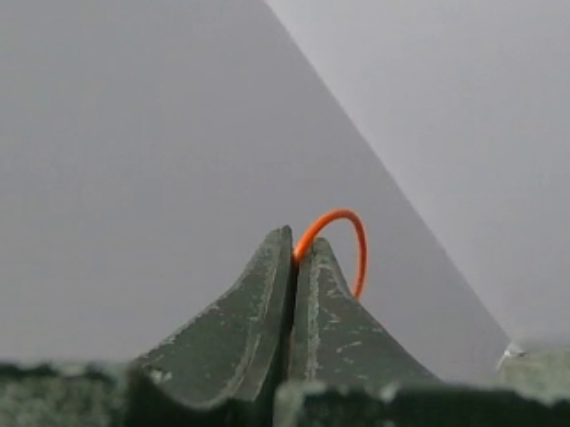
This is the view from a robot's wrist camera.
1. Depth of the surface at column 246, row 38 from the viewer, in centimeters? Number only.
98.0
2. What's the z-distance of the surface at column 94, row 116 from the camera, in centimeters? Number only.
80.8
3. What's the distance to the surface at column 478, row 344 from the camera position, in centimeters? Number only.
113.9
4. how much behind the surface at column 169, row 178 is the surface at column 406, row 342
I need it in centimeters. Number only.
18.8
